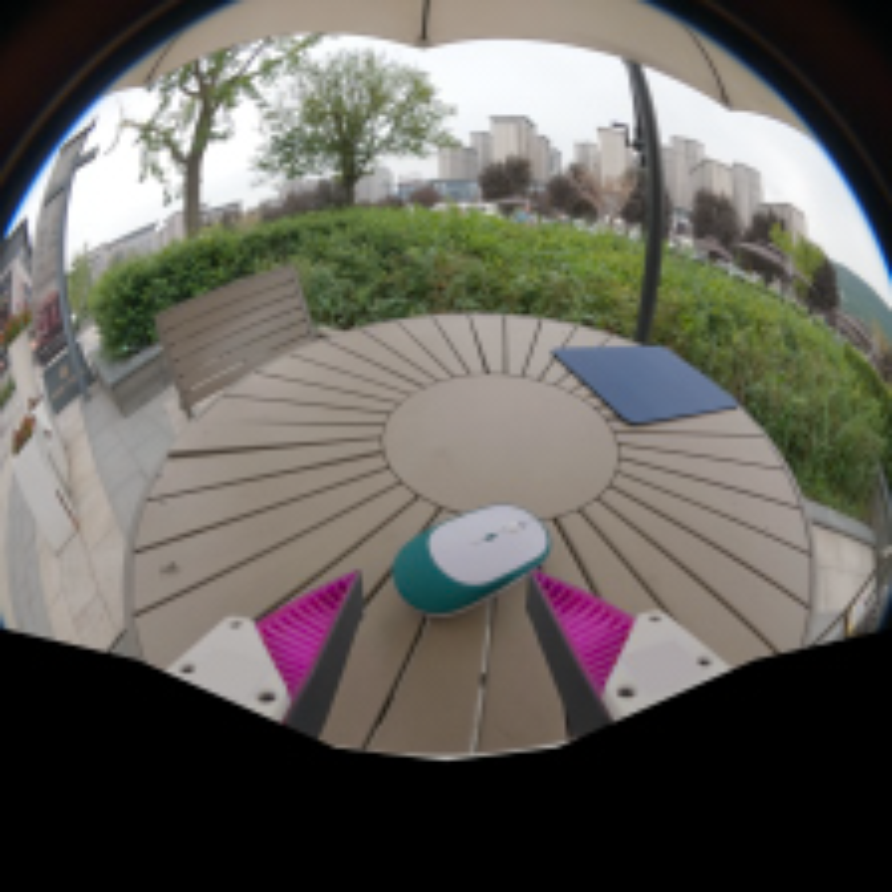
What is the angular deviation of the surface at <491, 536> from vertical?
82 degrees.
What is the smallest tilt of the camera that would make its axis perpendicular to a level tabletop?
52 degrees.
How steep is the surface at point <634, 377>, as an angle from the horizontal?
0 degrees.
